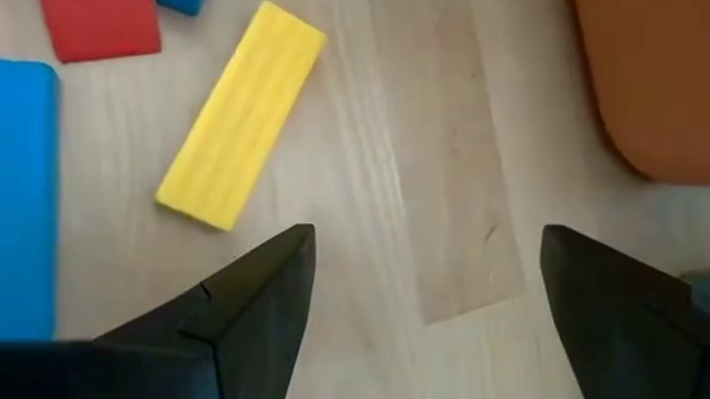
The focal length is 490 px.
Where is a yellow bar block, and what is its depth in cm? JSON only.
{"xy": [204, 191], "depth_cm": 14.2}
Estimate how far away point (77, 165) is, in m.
0.14
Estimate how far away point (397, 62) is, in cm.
18.8
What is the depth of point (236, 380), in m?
0.07
